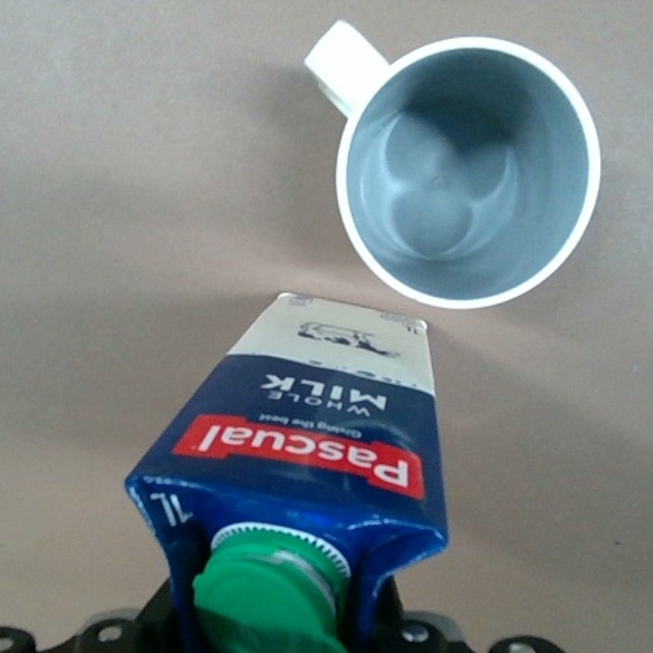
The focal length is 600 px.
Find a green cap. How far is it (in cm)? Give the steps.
Position in the image: (271, 588)
Endpoints: (201, 572), (334, 631)
Size in the image = sqrt((334 - 201)^2 + (631 - 572)^2) = 145 px
Real size: about 2.7 cm
Depth = focal length * real size / size in the image = 600 * 2.7 / 145 = 11.2 cm
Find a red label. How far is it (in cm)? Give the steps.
Position in the image: (215, 437)
Endpoints: (187, 431), (421, 475)
Size in the image = sqrt((421 - 187)^2 + (475 - 431)^2) = 238 px
Real size: about 5.2 cm
Depth = focal length * real size / size in the image = 600 * 5.2 / 238 = 13.1 cm
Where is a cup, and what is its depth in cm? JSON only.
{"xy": [466, 181], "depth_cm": 27.8}
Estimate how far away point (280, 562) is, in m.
0.110
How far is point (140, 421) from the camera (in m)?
0.333
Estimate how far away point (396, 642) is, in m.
0.114
